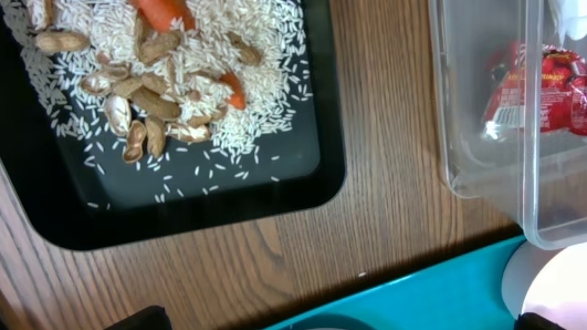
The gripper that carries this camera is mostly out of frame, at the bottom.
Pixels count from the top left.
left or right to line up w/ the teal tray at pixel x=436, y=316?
right

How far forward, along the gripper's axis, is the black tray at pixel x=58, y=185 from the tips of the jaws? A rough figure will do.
0.14 m

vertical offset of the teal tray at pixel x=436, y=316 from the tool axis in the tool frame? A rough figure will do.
0.18 m down

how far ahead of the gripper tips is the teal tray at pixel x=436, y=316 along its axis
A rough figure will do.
0.19 m

